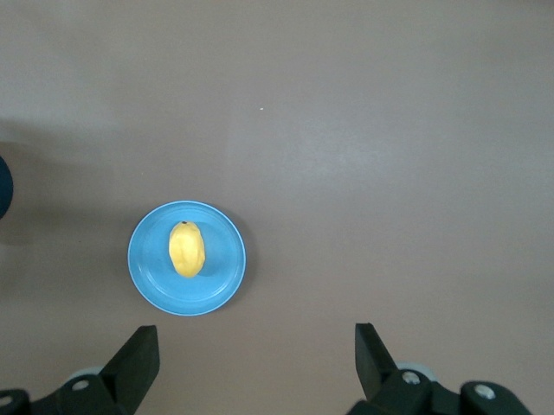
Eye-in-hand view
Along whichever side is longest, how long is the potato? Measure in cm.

9.0

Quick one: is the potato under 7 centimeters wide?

Yes

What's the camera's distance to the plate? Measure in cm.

57.1

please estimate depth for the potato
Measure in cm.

52.1

